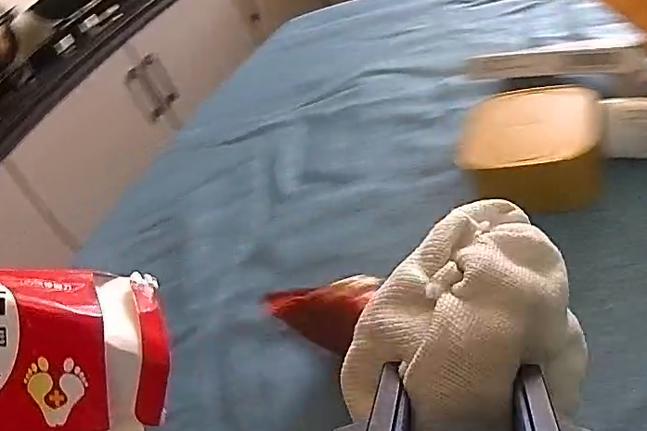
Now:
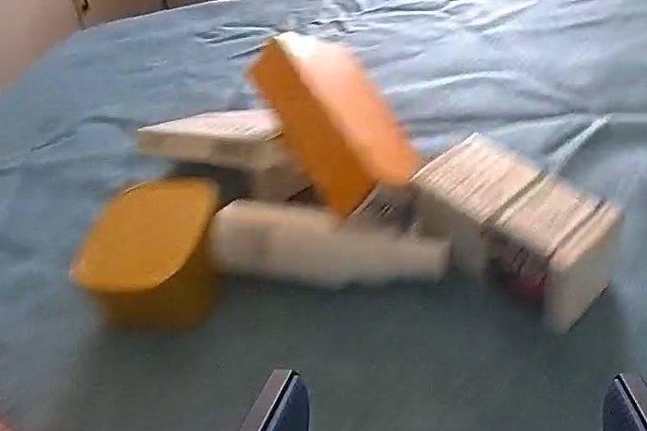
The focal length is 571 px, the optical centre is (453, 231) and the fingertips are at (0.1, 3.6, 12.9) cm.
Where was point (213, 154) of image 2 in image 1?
[563, 68]
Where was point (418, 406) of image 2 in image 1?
out of view
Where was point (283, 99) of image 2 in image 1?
[638, 14]
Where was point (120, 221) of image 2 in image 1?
[495, 120]
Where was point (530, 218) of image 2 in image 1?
out of view
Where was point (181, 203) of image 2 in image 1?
[557, 101]
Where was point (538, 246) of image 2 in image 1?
out of view
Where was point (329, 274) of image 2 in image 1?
out of view
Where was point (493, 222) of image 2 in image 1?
out of view
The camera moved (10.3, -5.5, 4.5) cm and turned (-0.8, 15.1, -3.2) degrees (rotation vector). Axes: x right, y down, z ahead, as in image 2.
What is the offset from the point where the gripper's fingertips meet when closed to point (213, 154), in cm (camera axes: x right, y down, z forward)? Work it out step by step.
Same point in image 1: (563, 68)
Lens distortion: too large to triangulate
Depth ≈ 26.0 cm
Right of the camera ≈ -11.8 cm
Down from the camera ≈ -3.8 cm
Offset = (right, down, depth) - fingertips = (-11.8, -3.8, 26.0) - (0.1, 3.6, 12.9) = (-11.9, -7.4, 13.1) cm
Between the fingers? no
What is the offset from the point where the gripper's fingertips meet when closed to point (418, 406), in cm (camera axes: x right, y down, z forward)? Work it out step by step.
Same point in image 1: out of view, so can't triangulate
Depth ≈ 19.1 cm
Right of the camera ≈ -1.2 cm
Down from the camera ≈ 6.1 cm
Offset = (right, down, depth) - fingertips = (-1.2, 6.1, 19.1) - (0.1, 3.6, 12.9) = (-1.3, 2.5, 6.2) cm
Between the fingers? no
